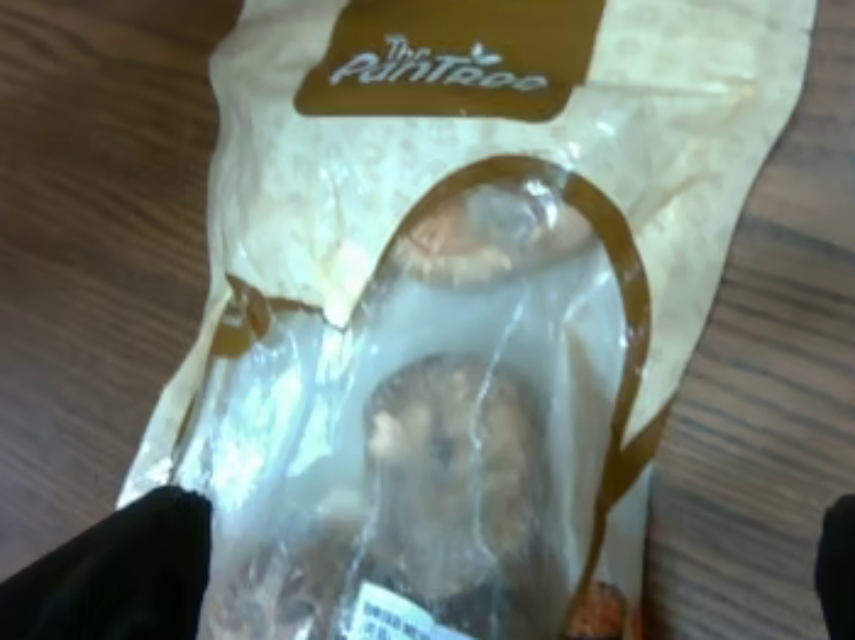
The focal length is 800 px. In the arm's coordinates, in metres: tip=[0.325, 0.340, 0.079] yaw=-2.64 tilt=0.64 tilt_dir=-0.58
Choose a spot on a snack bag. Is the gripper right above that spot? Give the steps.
Snack bag: pixel (506, 91)
Where the gripper would land: (645, 451)
Error right in the image ≈ -0.027 m
Error up in the image ≈ 0.079 m
Image right, in the arm's axes = (cos(yaw), sin(yaw)) = (cos(-2.64), sin(-2.64)) = (-0.877, -0.481)
Image up, in the arm's axes = (-sin(yaw), cos(yaw)) = (0.481, -0.877)
Move = error right · image right + error up · image up = -0.027 · (-0.877, -0.481) + 0.079 · (0.481, -0.877) = (0.062, -0.056) m
Goal = tip + move = (0.325, 0.340) + (0.062, -0.056) = (0.387, 0.284) m
Distance to move = √(0.062² + (-0.056)²) = 0.084 m
Lined up (within 0.02 m)? 0.084 ≥ 0.02, so no
